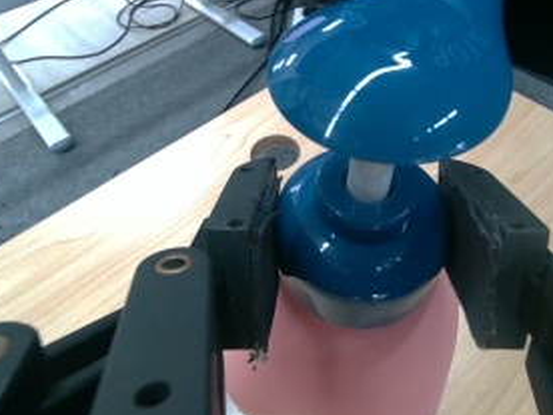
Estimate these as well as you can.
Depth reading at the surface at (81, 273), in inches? 15.0 inches.
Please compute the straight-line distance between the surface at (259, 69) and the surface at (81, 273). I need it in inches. 52.4 inches.
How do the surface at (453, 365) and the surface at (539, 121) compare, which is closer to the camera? The surface at (453, 365).
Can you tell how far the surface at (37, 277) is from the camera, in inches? 15.1 inches.
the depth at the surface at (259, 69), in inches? 62.5 inches.
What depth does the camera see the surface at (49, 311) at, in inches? 14.3 inches.
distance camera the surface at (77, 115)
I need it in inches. 60.3 inches.
